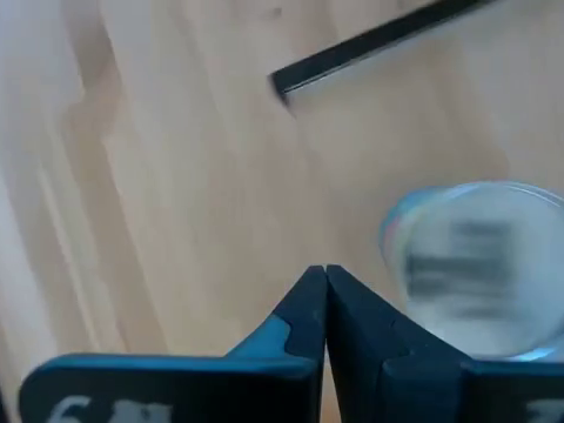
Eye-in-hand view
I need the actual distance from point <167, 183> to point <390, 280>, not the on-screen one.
27.8 centimeters.
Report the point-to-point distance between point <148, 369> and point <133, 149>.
42.7 centimeters.
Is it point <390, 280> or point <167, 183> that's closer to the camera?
Point <390, 280>.
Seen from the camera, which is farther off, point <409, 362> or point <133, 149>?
Point <133, 149>.
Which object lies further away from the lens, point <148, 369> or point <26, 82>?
Point <26, 82>.
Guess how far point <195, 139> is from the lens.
41.1 centimeters.
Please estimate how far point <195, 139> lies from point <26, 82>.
22.2 centimeters.
